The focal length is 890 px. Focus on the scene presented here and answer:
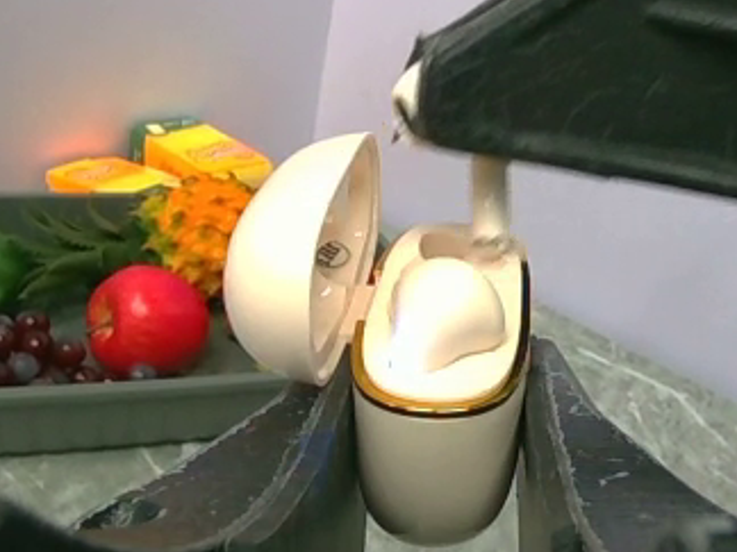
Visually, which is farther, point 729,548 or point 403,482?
point 403,482

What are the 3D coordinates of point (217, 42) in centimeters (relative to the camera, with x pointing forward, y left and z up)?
(87.8, 14.3, 22.6)

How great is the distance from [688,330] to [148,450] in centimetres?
48.3

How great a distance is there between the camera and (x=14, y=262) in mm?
657

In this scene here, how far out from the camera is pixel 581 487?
0.272 ft

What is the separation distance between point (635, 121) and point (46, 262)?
0.606 m

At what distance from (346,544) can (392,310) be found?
0.096 feet

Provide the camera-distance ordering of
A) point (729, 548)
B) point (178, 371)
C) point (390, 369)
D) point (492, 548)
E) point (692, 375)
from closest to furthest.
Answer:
1. point (729, 548)
2. point (390, 369)
3. point (492, 548)
4. point (178, 371)
5. point (692, 375)

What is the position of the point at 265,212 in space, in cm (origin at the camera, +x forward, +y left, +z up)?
(11.1, 1.2, 0.8)

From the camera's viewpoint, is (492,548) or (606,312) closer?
(492,548)

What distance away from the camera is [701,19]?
11.6 cm

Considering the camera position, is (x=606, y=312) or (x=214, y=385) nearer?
(x=214, y=385)

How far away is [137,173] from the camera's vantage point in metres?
0.826

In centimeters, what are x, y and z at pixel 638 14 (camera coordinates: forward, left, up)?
(11.8, -3.7, 3.6)

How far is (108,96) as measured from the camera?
83.0 cm

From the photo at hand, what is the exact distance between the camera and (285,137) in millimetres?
1005

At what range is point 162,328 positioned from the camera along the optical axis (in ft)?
1.997

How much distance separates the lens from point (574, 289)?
2.827ft

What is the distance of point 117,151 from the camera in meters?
0.866

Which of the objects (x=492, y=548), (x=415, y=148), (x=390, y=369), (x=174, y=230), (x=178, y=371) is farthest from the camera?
(x=415, y=148)

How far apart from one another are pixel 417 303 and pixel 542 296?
795 millimetres

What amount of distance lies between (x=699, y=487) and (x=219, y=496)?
0.624 meters

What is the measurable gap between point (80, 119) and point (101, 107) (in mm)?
21
